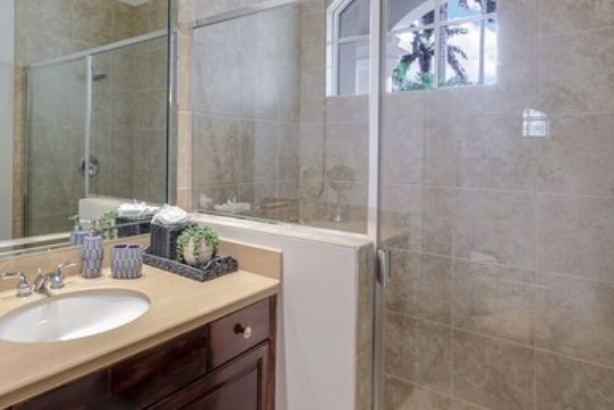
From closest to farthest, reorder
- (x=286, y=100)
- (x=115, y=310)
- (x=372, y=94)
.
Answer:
1. (x=115, y=310)
2. (x=372, y=94)
3. (x=286, y=100)

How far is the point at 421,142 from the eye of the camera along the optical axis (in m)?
1.86

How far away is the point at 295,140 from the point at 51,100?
119 cm

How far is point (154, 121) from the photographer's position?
164cm

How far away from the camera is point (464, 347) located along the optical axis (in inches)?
78.2

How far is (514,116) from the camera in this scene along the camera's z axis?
1.79 meters

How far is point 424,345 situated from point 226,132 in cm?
131

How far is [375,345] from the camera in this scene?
4.76 feet

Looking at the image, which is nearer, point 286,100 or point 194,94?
point 194,94

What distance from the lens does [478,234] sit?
6.26 ft

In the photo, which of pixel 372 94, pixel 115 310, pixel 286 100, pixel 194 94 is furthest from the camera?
pixel 286 100

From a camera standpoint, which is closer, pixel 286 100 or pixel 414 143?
pixel 414 143

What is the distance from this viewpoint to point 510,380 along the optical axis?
1912mm

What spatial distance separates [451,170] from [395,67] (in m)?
0.56

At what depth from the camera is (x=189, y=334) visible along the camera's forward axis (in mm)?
1098

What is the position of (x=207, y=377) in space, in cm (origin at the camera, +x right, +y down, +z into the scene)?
(-28, 46, 116)

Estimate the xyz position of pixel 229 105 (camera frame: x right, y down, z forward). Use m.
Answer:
(-0.38, -0.47, 1.91)

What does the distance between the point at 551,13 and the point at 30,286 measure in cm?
207

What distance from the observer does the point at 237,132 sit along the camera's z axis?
77.1 inches

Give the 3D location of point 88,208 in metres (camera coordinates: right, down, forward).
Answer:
(-0.79, 0.01, 1.42)

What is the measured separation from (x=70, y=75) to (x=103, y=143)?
10.7 inches

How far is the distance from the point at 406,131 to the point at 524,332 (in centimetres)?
94

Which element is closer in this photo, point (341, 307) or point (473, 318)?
point (341, 307)
